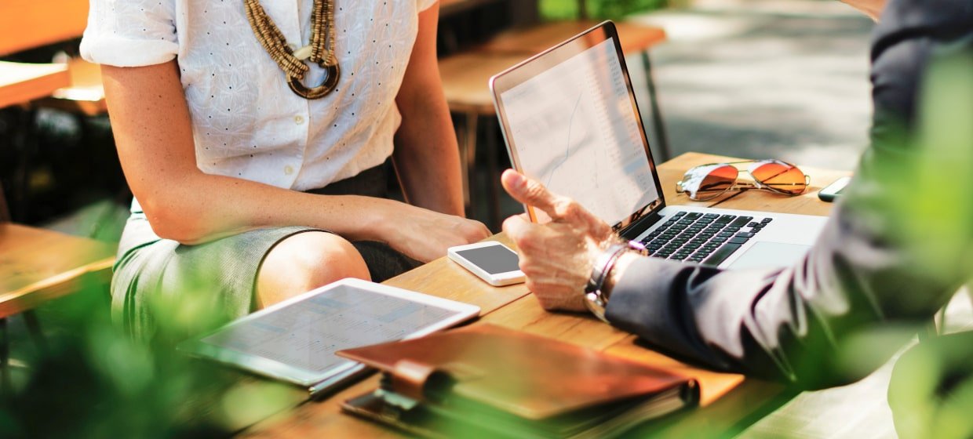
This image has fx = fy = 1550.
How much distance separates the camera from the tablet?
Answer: About 1.35 m.
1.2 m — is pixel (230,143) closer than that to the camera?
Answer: Nope.
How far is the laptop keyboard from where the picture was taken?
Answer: About 1.60 m.
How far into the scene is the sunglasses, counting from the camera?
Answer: About 1.76 m.
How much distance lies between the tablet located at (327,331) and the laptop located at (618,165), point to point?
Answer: About 0.43 m.
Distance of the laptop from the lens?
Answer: About 1.64 m.
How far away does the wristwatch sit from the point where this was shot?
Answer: About 1.35 m.
